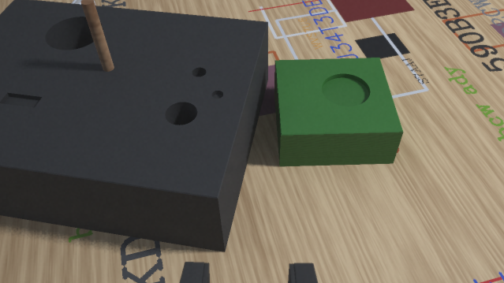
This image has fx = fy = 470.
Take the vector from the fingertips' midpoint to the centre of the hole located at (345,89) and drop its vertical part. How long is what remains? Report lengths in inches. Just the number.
7.2
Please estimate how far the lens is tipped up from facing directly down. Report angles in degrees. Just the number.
41
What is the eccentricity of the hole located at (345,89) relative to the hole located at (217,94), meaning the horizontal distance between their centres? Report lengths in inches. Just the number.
3.4
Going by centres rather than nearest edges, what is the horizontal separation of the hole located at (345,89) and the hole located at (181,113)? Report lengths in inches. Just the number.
4.4
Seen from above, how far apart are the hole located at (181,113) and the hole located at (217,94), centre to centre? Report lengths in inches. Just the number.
1.0
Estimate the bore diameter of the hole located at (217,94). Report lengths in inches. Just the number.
0.3
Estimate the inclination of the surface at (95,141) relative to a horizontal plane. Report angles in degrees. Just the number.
0
